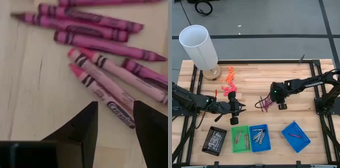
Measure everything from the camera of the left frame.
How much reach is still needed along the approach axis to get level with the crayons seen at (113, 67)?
2.9 cm
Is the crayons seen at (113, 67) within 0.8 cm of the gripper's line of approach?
Nope
